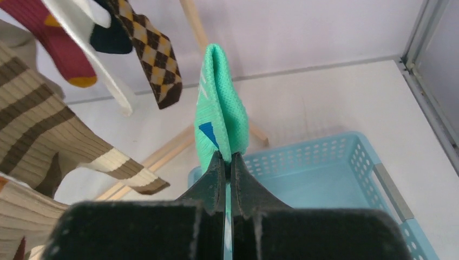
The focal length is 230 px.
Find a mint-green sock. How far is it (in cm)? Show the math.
Location: (222, 118)
Edges: (214, 44), (224, 159)
Apparent size = sqrt((224 - 214)^2 + (159 - 44)^2) = 115 px
Real size: about 6.3 cm
Depth = focal length * real size / apparent size = 230 * 6.3 / 115 = 12.6 cm
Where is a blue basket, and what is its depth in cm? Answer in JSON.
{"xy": [324, 173], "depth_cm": 42.3}
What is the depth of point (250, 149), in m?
0.49
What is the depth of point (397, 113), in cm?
45.7
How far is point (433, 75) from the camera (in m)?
0.47
